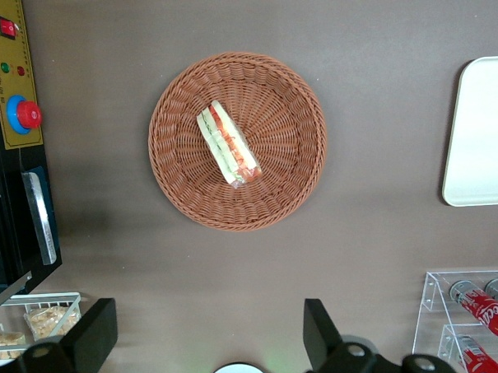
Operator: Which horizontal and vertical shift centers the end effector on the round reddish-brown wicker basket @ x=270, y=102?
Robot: Lining up the fingers on the round reddish-brown wicker basket means moving them 72 millimeters right and 156 millimeters up.
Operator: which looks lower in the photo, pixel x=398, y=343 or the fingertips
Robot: In the photo, pixel x=398, y=343 appears lower than the fingertips.
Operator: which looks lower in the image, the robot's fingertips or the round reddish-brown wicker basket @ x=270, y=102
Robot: The robot's fingertips are lower in the image.
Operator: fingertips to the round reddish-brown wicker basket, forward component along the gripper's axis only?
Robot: The forward distance from the fingertips along the tool axis to the round reddish-brown wicker basket is 413 millimeters.
